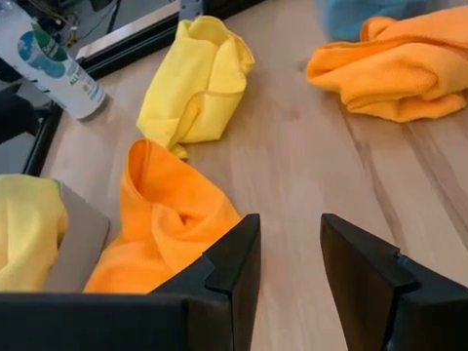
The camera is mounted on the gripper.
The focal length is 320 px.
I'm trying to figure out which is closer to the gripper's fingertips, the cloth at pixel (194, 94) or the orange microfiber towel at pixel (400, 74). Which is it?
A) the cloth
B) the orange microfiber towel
B
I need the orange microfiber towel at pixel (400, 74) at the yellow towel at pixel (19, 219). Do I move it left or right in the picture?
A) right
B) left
B
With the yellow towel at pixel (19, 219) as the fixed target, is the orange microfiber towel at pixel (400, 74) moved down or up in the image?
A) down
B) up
A
